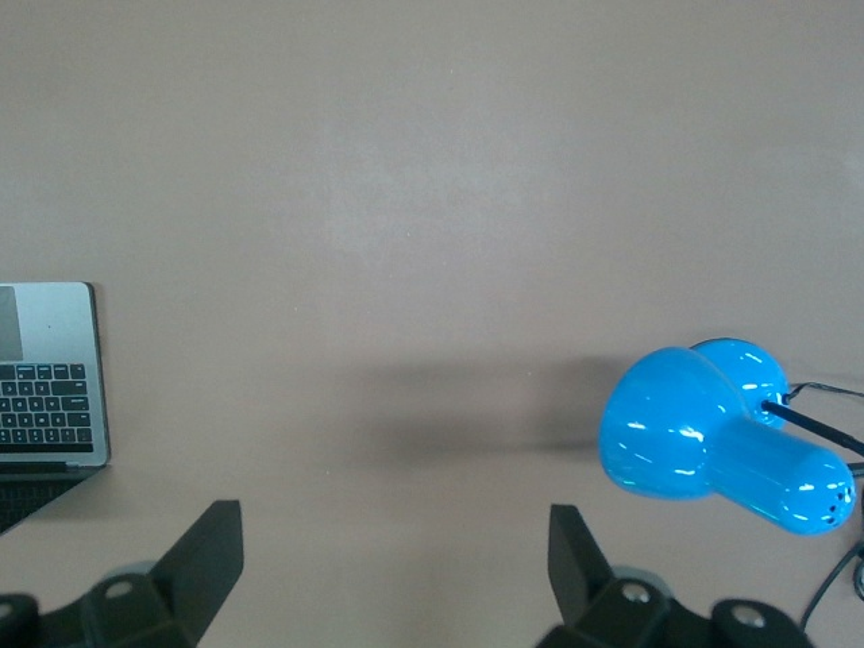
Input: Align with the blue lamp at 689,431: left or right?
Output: Right.
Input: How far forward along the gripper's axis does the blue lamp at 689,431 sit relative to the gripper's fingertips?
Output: 17.5 cm.
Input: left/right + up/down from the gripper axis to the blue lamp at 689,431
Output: Right 18.0 cm; down 3.0 cm.
